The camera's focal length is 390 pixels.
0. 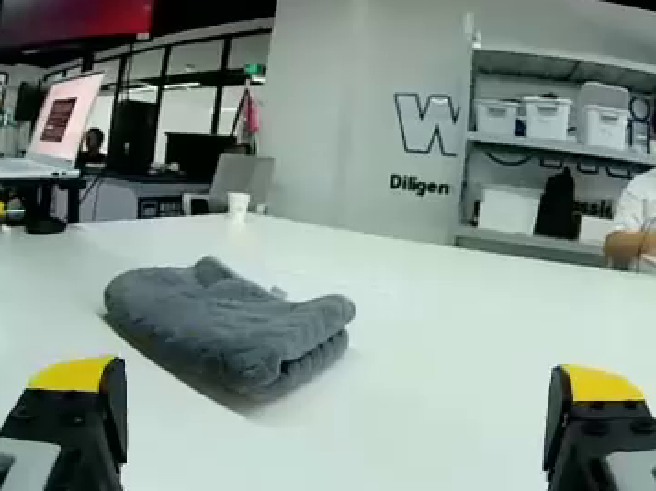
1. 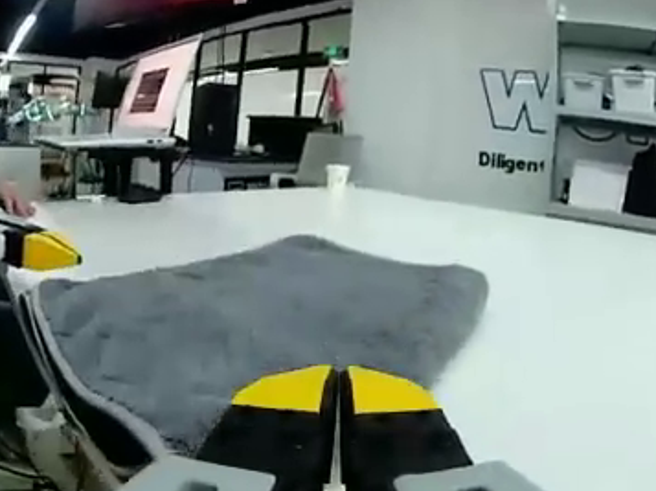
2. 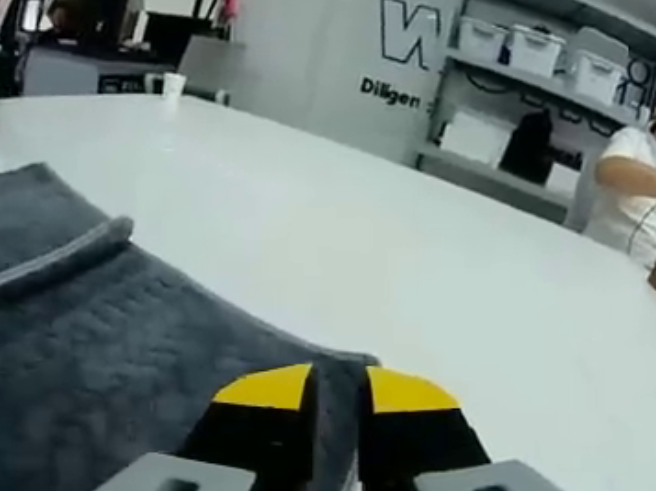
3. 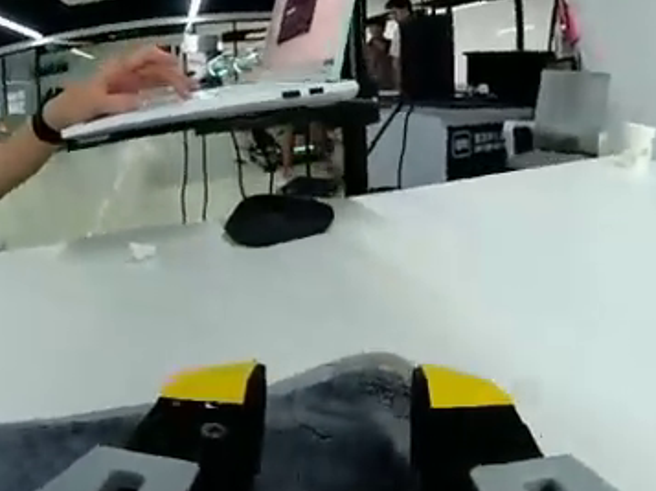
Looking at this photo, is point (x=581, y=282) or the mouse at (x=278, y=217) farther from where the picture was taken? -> My answer is the mouse at (x=278, y=217).
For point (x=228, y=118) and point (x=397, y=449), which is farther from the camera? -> My answer is point (x=228, y=118).
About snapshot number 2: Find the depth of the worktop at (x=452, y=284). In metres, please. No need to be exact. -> Looks like 0.5 meters.
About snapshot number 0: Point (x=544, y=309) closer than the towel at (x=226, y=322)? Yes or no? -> no
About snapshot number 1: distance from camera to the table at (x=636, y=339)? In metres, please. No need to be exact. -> About 0.3 meters.
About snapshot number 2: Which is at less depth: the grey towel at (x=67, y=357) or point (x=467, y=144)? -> The grey towel at (x=67, y=357) is closer to the camera.
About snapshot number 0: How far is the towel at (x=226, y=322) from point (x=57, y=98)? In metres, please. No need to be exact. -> About 0.9 meters apart.
